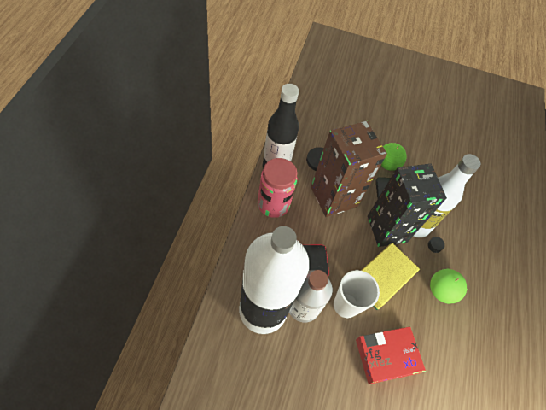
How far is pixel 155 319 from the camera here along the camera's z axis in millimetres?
1576

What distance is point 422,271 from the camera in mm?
863

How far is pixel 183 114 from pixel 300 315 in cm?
85.1

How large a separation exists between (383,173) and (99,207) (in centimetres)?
65.3

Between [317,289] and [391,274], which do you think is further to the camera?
[391,274]

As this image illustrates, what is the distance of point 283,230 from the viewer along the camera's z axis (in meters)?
0.528

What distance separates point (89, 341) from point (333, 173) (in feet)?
2.766

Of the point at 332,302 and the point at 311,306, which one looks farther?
the point at 332,302

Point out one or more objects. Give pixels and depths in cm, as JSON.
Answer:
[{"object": "cap", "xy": [436, 244], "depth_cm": 87.9}, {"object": "box", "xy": [346, 167], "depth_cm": 74.5}]

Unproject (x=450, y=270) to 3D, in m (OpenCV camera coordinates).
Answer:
(0.332, 0.123, 0.813)

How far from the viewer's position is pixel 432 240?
883 millimetres

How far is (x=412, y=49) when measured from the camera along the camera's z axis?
8.038 feet

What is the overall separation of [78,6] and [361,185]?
2.205m

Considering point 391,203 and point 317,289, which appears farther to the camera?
point 391,203

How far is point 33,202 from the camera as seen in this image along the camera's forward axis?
74.5 cm

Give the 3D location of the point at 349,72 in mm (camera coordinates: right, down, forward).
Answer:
(197, -343, 1119)

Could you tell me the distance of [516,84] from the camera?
1161 millimetres

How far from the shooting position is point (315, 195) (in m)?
0.920
